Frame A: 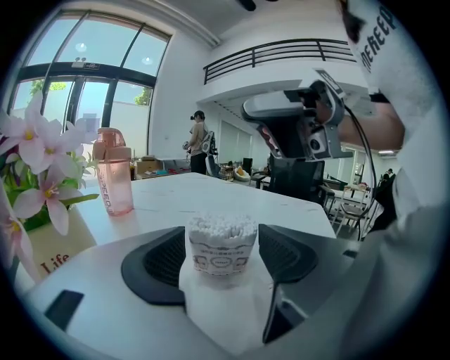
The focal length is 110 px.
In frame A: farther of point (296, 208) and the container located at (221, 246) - point (296, 208)
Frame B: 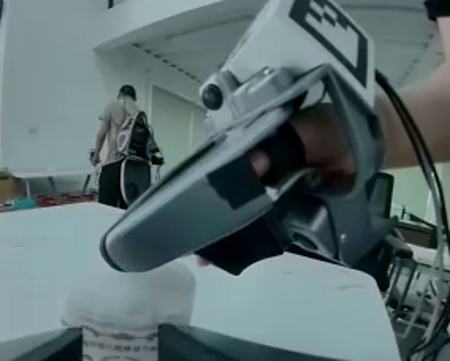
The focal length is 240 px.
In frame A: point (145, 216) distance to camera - 201mm
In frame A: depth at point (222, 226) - 99mm
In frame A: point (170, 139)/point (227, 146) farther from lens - point (227, 146)
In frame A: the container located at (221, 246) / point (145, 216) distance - 208mm
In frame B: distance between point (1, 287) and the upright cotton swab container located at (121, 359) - 194mm
